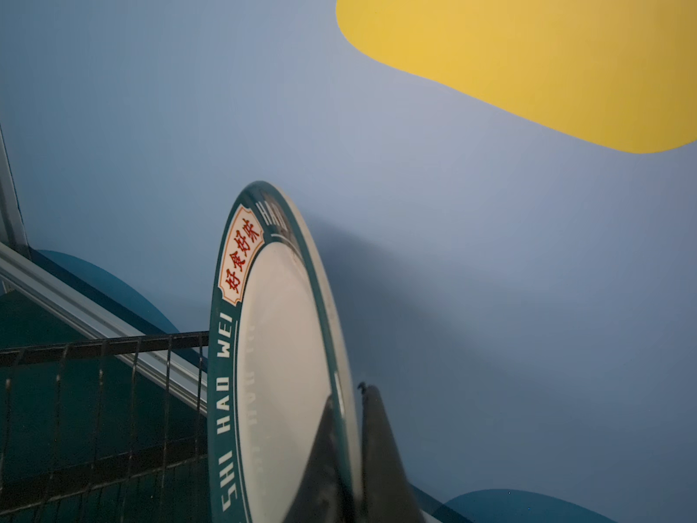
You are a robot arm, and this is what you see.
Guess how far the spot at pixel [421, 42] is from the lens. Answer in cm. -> Looks like 20.4cm.
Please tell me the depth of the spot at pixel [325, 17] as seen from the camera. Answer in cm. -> The camera is 21.7cm from the spot at pixel [325, 17].
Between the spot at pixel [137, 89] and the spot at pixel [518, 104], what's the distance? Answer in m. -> Around 0.372m, point to point.
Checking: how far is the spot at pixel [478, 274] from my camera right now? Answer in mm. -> The depth is 262mm.
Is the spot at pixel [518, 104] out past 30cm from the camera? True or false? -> false
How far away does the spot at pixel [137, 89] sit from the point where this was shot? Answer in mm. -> Approximately 303mm.
